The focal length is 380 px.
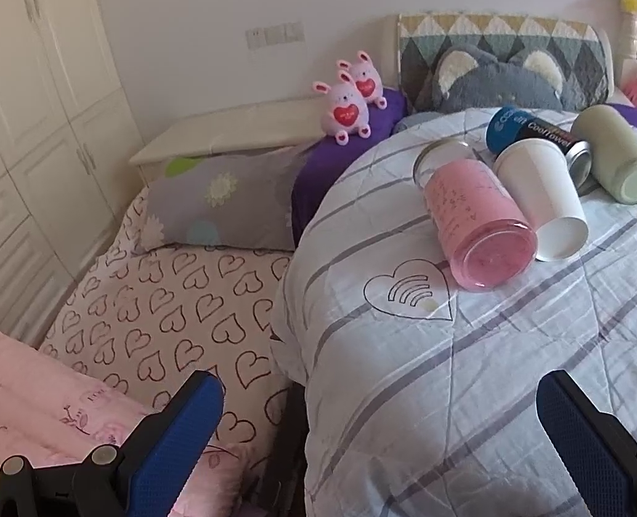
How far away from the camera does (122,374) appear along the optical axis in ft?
2.839

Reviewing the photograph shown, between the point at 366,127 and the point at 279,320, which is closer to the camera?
the point at 279,320

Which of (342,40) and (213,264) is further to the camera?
(342,40)

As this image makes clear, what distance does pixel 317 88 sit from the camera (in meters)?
0.810

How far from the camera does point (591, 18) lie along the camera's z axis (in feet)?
2.788

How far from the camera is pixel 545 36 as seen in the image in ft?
2.836

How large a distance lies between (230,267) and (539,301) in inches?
36.05

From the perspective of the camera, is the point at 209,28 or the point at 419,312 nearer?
the point at 419,312

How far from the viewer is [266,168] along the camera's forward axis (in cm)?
109.9

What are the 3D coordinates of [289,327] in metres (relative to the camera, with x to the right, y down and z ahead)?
(-0.033, 0.077, 0.420)

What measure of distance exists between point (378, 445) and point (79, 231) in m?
1.862

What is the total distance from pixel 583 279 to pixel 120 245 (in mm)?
1444

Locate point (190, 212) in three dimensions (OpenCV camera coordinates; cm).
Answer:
(-41.1, -14.4, 115.7)

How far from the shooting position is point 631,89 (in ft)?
2.834

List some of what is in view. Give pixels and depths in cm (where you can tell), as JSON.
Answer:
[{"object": "blue can-like cup", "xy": [534, 134]}, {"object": "white paper cup", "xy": [543, 199], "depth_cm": 25.5}, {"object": "pink cup", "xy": [475, 223], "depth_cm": 23.8}, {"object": "striped cloth", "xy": [509, 371], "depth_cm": 21.2}, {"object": "heart-print sheet", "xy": [169, 309], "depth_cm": 99.6}, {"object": "pale green cup", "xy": [617, 162], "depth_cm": 28.3}]

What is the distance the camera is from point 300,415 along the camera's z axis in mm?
760

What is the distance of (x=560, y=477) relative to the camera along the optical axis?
0.511 feet

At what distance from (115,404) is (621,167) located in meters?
0.818
